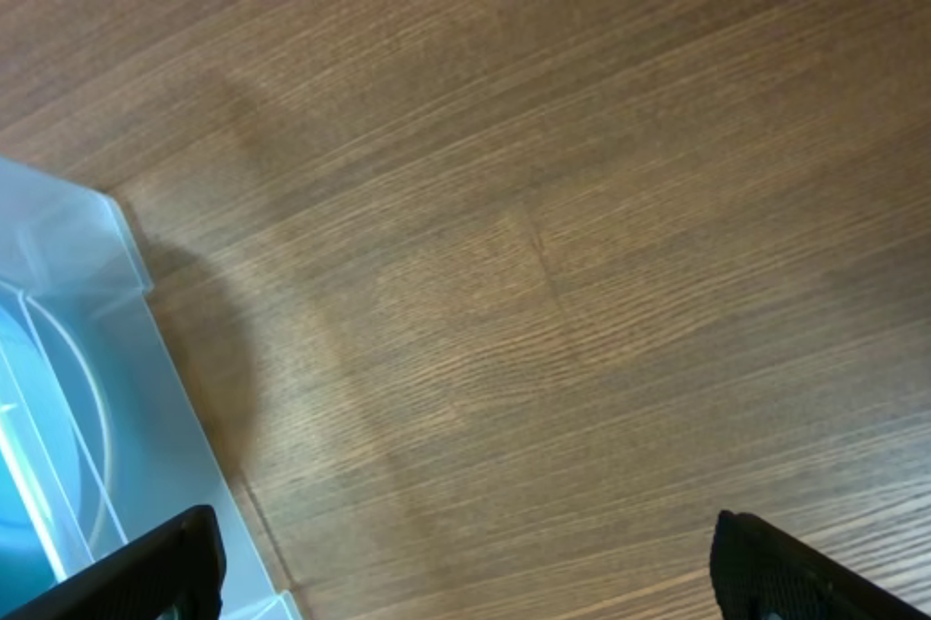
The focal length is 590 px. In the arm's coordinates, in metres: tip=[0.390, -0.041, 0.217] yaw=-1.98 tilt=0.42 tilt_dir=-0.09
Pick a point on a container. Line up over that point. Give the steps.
Container: at (62, 451)
Going straight down, the gripper lands at: (542, 373)
Gap right in the picture ≈ -0.192 m
Gap up in the picture ≈ -0.024 m
Picture right, in the arm's axes = (cos(yaw), sin(yaw)) = (cos(-1.98), sin(-1.98)) = (-0.398, -0.917)
Picture up, in the arm's axes = (-sin(yaw), cos(yaw)) = (0.917, -0.398)
Move = gap right × picture right + gap up × picture up = -0.192 × (-0.398, -0.917) + (-0.024) × (0.917, -0.398) = (0.054, 0.186) m
Goal = tip + move = (0.390, -0.041) + (0.054, 0.186) = (0.444, 0.145) m
Distance to move = √(0.054² + 0.186²) = 0.194 m
Already lined up (within 0.02 m)? 0.194 ≥ 0.02, so no
